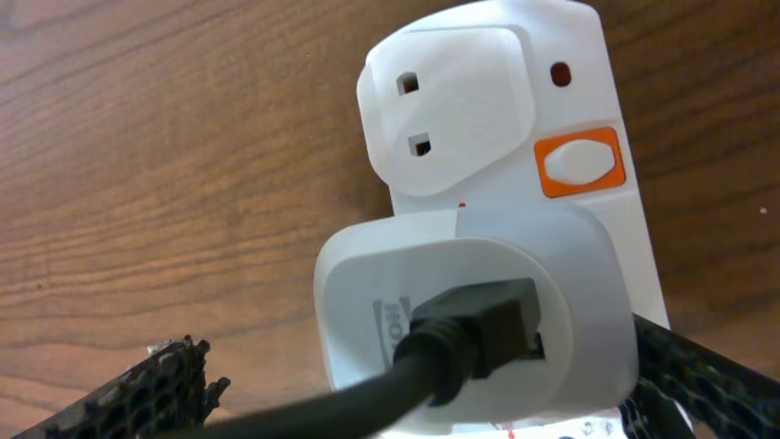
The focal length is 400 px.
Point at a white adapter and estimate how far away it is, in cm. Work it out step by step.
Position in the image: (500, 153)
Endpoints: (321, 253), (636, 185)
Size in pixels = √((636 - 321)² + (253 - 185)²) = 322 px
Actual size ≈ 8.1 cm
Distance = focal length × actual size / size in pixels = 400 × 8.1 / 322 = 10.1 cm
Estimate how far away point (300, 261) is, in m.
0.160
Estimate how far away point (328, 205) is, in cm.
15.5
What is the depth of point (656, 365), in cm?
7.3
